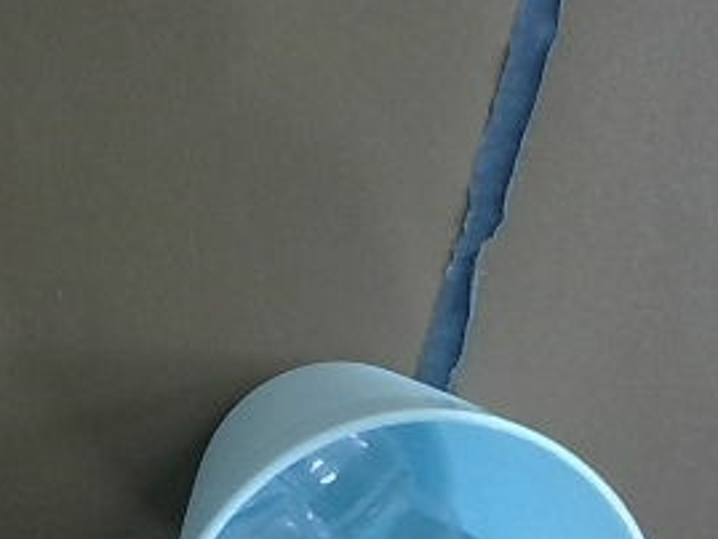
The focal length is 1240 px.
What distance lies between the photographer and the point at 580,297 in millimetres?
271

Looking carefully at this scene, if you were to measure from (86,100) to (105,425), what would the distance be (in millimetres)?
67

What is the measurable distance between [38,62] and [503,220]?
102 millimetres

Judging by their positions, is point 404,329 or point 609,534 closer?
point 609,534

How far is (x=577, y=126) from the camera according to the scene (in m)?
0.266

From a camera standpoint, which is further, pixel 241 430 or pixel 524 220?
pixel 524 220

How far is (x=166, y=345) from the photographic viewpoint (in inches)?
10.08

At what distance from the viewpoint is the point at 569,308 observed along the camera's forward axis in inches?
10.68

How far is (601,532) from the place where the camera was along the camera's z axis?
0.201 metres

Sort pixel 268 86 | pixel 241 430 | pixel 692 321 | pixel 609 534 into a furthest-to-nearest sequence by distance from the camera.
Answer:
pixel 692 321, pixel 268 86, pixel 241 430, pixel 609 534

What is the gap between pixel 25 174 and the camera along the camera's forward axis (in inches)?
9.68

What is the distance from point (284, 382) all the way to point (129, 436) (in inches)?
1.38

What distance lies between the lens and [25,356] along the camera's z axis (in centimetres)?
25.1

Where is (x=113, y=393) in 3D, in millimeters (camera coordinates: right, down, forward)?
(-50, 25, 255)

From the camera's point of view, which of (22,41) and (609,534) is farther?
(22,41)

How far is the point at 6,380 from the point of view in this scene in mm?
251

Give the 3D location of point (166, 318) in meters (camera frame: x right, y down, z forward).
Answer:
(-0.039, 0.010, 0.255)

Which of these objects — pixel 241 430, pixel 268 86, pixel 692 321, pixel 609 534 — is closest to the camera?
pixel 609 534

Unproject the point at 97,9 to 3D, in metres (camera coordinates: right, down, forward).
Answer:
(-0.052, -0.052, 0.244)

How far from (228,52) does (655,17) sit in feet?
0.303

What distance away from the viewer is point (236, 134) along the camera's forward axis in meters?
0.252

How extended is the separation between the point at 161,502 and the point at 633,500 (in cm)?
10.4
